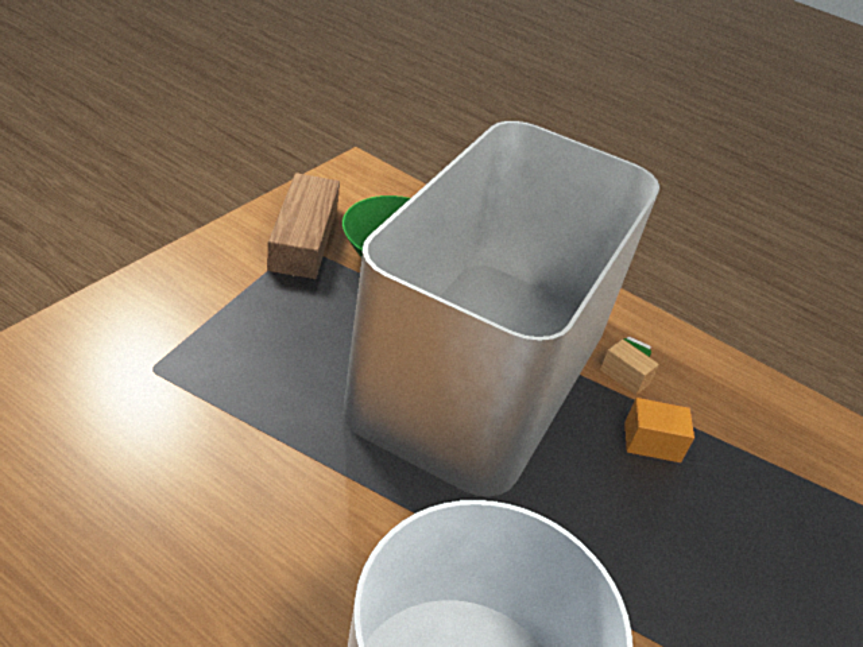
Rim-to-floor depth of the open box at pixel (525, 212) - 17.1cm
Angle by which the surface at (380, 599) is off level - 89 degrees
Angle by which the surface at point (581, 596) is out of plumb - 1 degree
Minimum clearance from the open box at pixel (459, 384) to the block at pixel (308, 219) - 11.1cm
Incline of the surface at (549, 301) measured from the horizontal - 1 degree
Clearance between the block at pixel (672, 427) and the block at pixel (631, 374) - 3.9cm
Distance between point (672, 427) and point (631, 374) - 8.2cm
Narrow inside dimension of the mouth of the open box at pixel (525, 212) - 15.7cm
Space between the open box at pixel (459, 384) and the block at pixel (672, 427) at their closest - 5.7cm
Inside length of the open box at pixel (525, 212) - 27.8cm
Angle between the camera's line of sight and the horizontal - 41 degrees
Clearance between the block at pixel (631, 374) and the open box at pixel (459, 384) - 1.5cm
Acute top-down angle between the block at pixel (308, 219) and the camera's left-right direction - 85 degrees
